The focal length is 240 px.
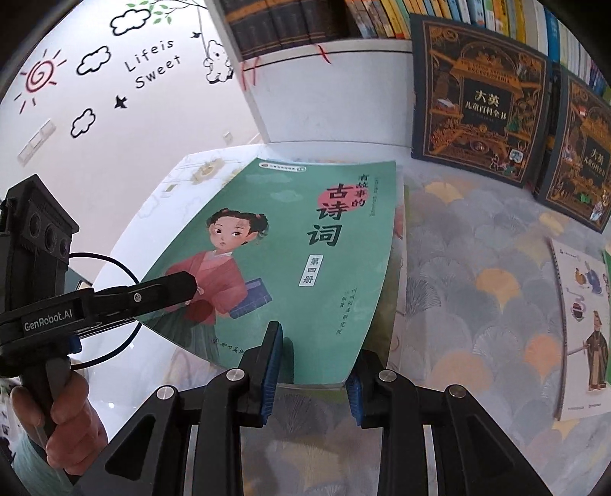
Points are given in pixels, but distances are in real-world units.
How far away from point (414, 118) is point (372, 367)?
0.33m

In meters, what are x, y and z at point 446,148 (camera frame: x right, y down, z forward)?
(0.202, -0.179, 0.266)

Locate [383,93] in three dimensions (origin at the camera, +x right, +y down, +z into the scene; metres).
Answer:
(0.112, -0.264, 0.263)

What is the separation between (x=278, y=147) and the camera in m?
0.41

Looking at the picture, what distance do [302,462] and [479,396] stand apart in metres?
0.16

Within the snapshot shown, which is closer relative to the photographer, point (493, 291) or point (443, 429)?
point (443, 429)

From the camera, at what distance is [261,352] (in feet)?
0.29

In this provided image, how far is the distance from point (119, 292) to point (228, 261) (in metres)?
0.08

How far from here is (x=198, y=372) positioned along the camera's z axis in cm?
20.6

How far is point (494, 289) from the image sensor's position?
0.597 feet

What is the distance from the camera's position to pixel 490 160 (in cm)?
23.9

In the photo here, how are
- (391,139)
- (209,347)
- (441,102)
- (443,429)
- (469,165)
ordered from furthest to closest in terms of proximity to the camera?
1. (391,139)
2. (469,165)
3. (441,102)
4. (209,347)
5. (443,429)

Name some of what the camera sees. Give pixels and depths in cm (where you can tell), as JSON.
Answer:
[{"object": "patterned tablecloth", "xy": [477, 290], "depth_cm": 18.6}, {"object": "white illustrated booklet", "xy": [584, 328]}]

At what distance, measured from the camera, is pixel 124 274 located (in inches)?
13.14

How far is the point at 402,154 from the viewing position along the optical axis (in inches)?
12.56

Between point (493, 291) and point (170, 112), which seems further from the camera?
point (170, 112)

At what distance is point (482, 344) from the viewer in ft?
0.53

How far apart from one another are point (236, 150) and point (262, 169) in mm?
284
